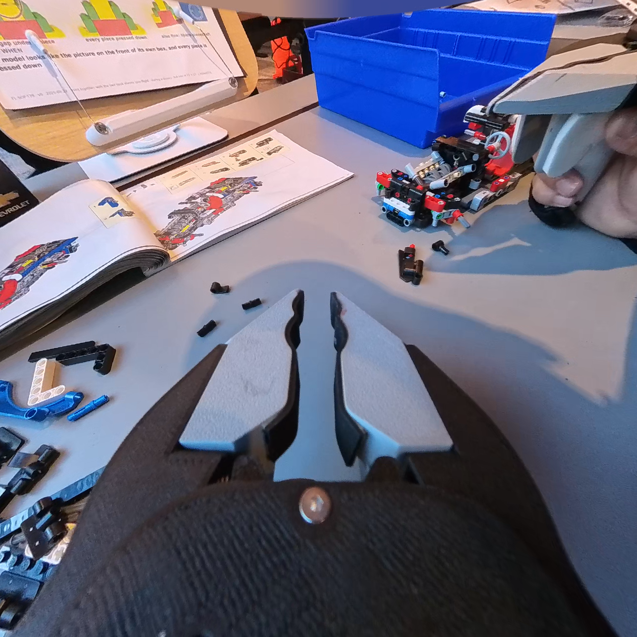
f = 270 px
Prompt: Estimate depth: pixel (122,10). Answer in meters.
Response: 0.310 m

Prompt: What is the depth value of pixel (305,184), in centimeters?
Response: 33.8 cm

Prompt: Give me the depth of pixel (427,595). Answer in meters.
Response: 0.040 m

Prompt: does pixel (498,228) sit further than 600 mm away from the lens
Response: no

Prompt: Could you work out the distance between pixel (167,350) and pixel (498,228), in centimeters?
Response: 32.1 cm

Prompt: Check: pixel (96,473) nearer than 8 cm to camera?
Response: no

